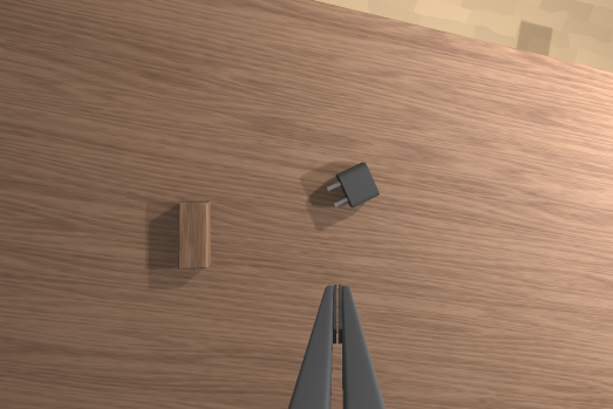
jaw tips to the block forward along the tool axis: 0.211m.
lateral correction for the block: Left.
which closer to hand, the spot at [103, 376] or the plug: The plug.
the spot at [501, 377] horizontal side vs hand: Right.
